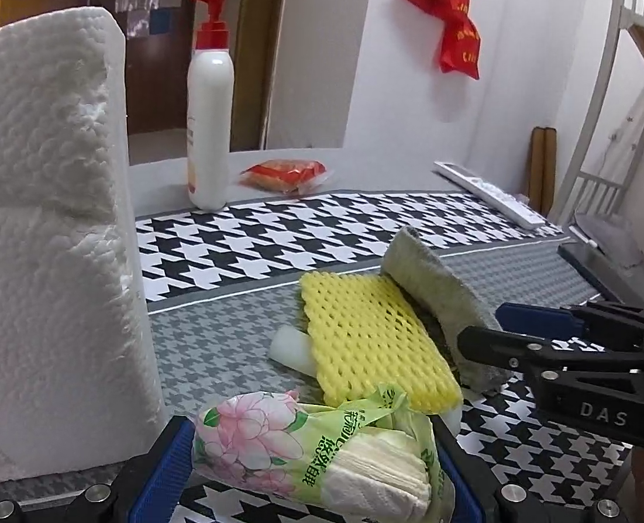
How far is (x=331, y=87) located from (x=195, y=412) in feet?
4.86

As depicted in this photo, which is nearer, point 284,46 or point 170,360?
point 170,360

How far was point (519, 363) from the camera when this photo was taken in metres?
0.15

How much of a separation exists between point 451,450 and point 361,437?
0.087 feet

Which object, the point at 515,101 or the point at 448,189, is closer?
the point at 448,189

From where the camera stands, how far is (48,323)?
0.243 feet

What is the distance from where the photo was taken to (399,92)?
135.6 cm

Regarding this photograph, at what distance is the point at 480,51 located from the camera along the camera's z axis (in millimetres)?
1388

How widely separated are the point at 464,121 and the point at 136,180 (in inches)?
64.78

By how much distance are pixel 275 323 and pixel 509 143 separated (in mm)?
2107

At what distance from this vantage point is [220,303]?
0.710ft

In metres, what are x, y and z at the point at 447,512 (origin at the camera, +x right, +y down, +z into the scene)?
(0.036, 0.066, 0.076)

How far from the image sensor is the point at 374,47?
1.19 m

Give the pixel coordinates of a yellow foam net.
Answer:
[372,339]

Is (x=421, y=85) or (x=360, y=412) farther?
(x=421, y=85)

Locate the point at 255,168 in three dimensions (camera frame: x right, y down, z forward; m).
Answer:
(-0.069, -0.101, 0.372)

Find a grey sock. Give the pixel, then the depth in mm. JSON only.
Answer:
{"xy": [437, 280], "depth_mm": 189}

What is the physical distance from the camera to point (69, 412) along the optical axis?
0.302ft

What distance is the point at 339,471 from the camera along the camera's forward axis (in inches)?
3.34
